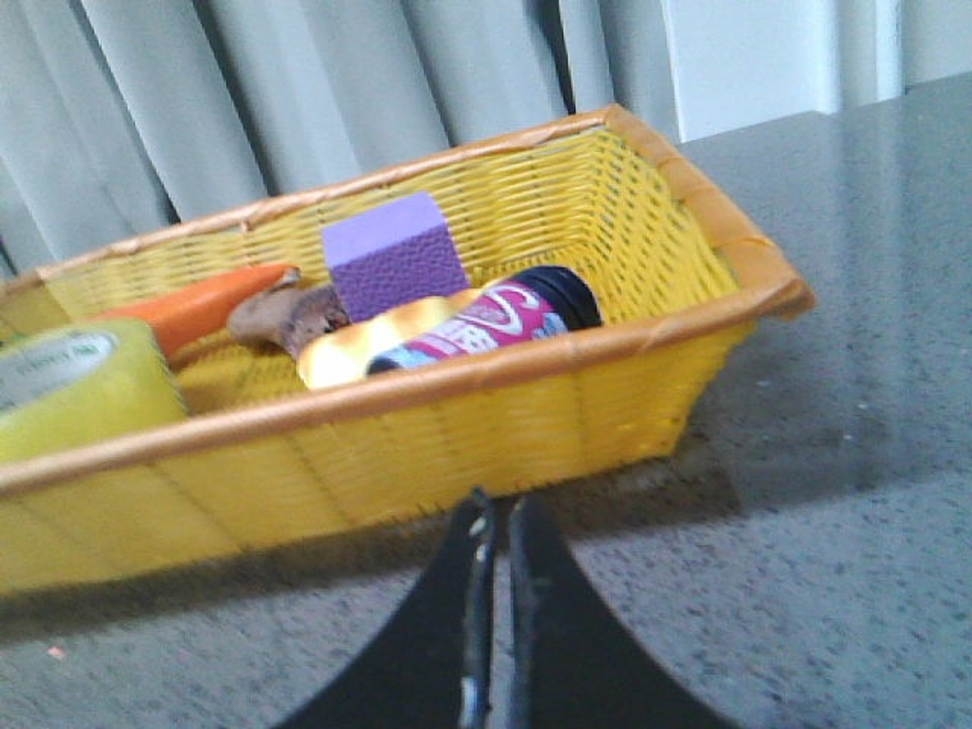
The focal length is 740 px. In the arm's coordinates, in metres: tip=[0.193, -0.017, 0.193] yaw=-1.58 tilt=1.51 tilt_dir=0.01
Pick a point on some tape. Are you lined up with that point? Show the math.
Tape: pixel (76, 388)
Spot straight below the gripper: below the image
Error right in the image ≈ -0.176 m
Error up in the image ≈ 0.176 m
Image right, in the arm's axes = (cos(yaw), sin(yaw)) = (cos(-1.58), sin(-1.58)) = (-0.009, -1.000)
Image up, in the arm's axes = (-sin(yaw), cos(yaw)) = (1.000, -0.009)
Move = error right × image right + error up × image up = -0.176 × (-0.009, -1.000) + 0.176 × (1.000, -0.009) = (0.178, 0.174) m
New position = tip + move = (0.193, -0.017) + (0.178, 0.174) = (0.371, 0.157) m
Length of the move = √(0.178² + 0.174²) = 0.249 m
Lined up (within 0.02 m)? 0.249 ≥ 0.02, so no
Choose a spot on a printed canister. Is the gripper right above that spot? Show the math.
Printed canister: pixel (457, 333)
Spot straight below the gripper: below the image
Error right in the image ≈ -0.016 m
Error up in the image ≈ 0.136 m
Image right, in the arm's axes = (cos(yaw), sin(yaw)) = (cos(-1.58), sin(-1.58)) = (-0.009, -1.000)
Image up, in the arm's axes = (-sin(yaw), cos(yaw)) = (1.000, -0.009)
Move = error right × image right + error up × image up = -0.016 × (-0.009, -1.000) + 0.136 × (1.000, -0.009) = (0.136, 0.015) m
New position = tip + move = (0.193, -0.017) + (0.136, 0.015) = (0.329, -0.002) m
Length of the move = √(0.136² + 0.015²) = 0.137 m
Lined up (within 0.02 m)? 0.137 ≥ 0.02, so no
